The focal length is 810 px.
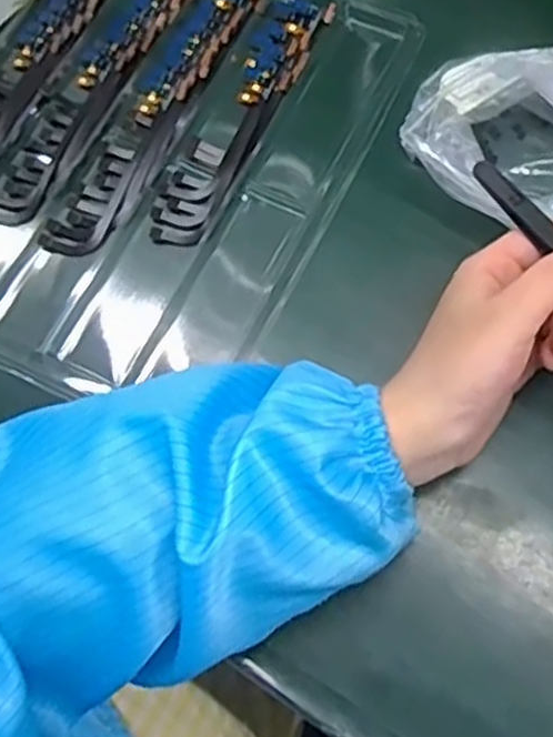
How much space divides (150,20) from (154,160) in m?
0.10

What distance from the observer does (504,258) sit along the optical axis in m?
0.33

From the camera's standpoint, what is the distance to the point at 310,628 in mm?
366

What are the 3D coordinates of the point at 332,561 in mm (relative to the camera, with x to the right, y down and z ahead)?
(23, 75, 325)

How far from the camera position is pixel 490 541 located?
14.42 inches

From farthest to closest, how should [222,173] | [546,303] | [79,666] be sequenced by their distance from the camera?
1. [222,173]
2. [79,666]
3. [546,303]

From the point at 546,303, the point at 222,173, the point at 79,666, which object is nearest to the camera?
the point at 546,303

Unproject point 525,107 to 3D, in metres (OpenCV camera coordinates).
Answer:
(0.139, -0.146, 0.427)

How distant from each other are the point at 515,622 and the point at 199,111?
0.995ft

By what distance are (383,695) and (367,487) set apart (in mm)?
100

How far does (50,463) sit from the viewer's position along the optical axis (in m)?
0.33

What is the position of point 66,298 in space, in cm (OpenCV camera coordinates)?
(-10.5, -3.6, 41.8)

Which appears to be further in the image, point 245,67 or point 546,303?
point 245,67

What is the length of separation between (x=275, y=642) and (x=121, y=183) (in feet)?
0.79

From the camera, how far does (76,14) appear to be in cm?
47.1

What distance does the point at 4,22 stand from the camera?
1.545 feet

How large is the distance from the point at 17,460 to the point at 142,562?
0.07 metres

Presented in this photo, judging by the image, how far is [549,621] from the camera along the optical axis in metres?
0.35

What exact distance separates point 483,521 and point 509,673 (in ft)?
0.21

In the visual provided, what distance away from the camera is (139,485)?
0.33 m

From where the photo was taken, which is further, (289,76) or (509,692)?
(289,76)

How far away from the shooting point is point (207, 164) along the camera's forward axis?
43.1 cm

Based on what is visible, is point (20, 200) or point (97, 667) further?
point (20, 200)
